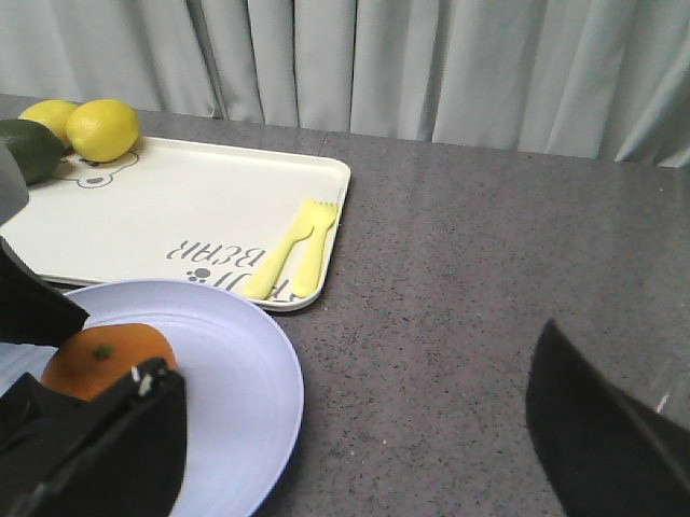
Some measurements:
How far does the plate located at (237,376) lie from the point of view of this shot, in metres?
It's roughly 0.367 m from the lens.
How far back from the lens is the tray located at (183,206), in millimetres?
I'd estimate 545 mm.
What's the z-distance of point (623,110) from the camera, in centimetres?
About 66.4 cm from the camera.
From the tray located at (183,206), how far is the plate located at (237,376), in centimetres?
Close to 23.9 cm.
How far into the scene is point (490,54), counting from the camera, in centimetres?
It's about 63.4 cm away.
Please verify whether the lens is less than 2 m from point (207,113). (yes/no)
Yes.
